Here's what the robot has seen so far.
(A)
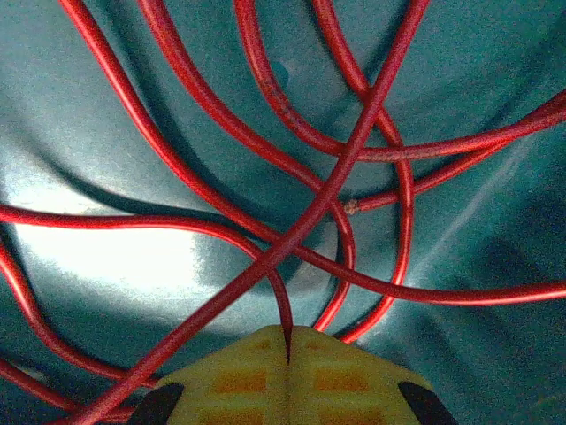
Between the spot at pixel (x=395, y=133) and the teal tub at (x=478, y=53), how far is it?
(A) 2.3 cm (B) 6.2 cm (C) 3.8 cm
A
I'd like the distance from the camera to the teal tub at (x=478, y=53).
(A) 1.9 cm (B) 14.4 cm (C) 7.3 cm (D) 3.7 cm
C
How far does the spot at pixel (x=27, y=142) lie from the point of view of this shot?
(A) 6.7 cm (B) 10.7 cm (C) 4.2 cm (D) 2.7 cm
A
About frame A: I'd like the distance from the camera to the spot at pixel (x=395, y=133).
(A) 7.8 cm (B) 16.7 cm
A
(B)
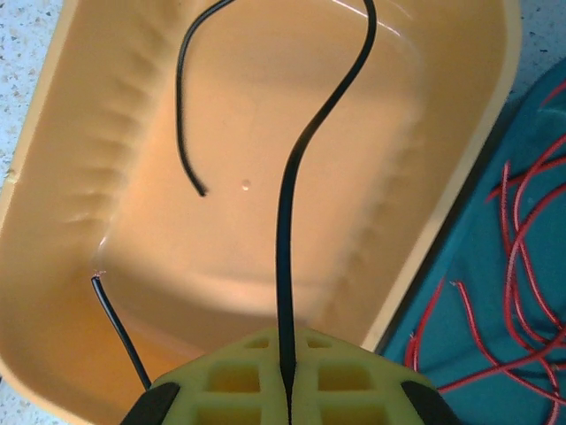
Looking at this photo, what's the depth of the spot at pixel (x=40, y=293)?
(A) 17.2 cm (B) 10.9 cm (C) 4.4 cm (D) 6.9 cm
A
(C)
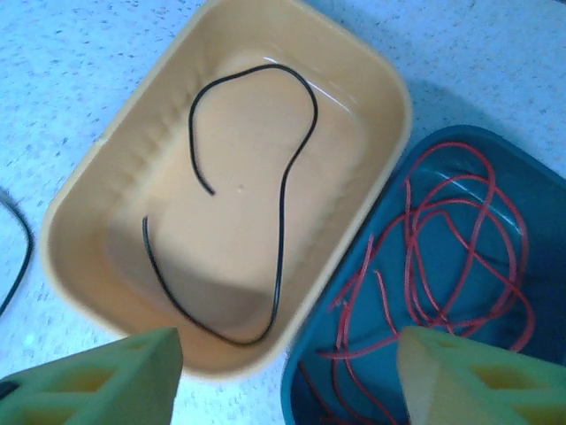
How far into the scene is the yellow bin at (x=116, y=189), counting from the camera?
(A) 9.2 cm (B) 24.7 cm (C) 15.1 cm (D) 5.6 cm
B
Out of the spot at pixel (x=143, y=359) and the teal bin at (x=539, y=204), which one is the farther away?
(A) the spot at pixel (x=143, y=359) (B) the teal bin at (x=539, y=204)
B
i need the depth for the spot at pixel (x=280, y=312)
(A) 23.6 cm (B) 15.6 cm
A
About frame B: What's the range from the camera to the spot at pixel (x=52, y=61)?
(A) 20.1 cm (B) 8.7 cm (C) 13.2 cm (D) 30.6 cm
C
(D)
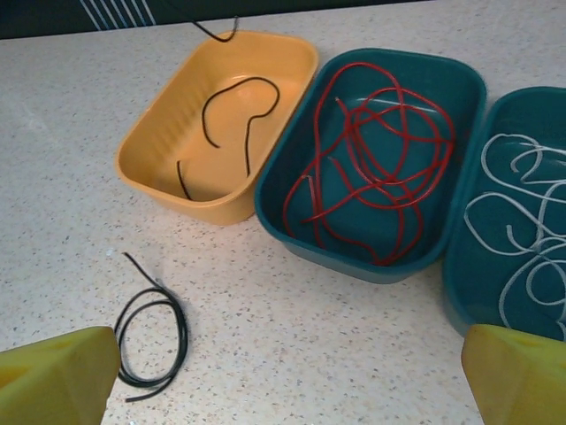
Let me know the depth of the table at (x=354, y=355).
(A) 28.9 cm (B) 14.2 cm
A
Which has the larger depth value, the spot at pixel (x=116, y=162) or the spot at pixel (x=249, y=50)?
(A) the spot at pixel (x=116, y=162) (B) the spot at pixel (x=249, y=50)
B
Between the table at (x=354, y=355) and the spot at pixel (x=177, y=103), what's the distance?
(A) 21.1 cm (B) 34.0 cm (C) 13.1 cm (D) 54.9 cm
B
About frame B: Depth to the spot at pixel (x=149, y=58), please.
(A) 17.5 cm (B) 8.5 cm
A
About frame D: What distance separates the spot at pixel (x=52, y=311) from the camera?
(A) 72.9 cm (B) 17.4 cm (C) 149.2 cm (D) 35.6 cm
D
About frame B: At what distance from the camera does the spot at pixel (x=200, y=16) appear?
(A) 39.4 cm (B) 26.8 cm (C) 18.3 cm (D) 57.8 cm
C
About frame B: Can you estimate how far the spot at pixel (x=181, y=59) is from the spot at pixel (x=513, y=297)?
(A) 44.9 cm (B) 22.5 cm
B
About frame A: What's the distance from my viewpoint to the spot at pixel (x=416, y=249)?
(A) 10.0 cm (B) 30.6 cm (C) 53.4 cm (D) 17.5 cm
A
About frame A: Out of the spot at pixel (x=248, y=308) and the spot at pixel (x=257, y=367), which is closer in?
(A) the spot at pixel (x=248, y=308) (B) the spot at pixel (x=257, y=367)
B
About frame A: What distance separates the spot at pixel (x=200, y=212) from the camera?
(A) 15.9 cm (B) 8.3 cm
B
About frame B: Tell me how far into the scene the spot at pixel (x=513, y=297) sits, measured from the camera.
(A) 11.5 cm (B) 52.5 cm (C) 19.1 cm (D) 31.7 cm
C
